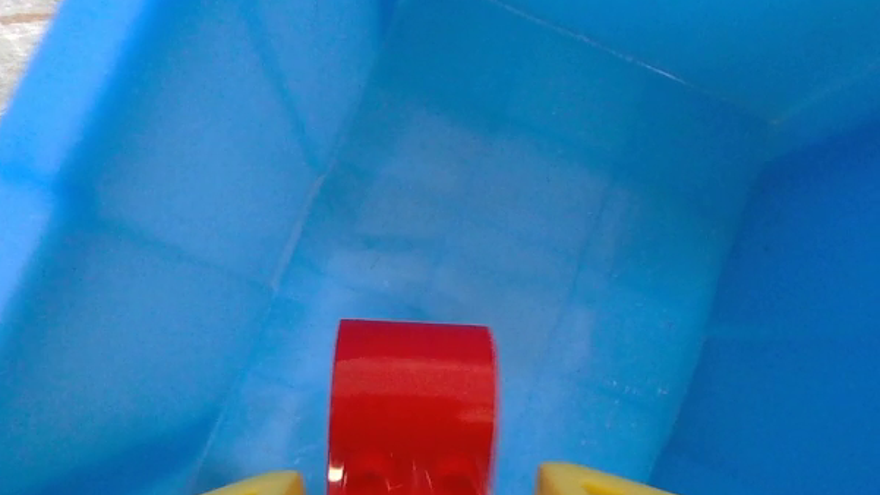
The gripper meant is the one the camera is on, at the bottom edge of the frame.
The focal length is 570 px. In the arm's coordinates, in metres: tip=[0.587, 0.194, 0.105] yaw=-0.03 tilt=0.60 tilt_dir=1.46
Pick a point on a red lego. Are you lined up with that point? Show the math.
Red lego: at (413, 400)
Where the gripper would land if lowered vertically: (419, 492)
Gap right in the image ≈ -0.001 m
Gap up in the image ≈ 0.015 m
Image right, in the arm's axes = (cos(yaw), sin(yaw)) = (cos(-0.03), sin(-0.03)) = (1.000, -0.030)
Image up, in the arm's axes = (-sin(yaw), cos(yaw)) = (0.030, 1.000)
Move = gap right × image right + gap up × image up = -0.001 × (1.000, -0.030) + 0.015 × (0.030, 1.000) = (-0.001, 0.015) m
Target = tip + move = (0.587, 0.194) + (-0.001, 0.015) = (0.586, 0.209) m
Distance to move = √((-0.001)² + 0.015²) = 0.015 m
Lined up (within 0.02 m)? 0.015 < 0.02, so yes
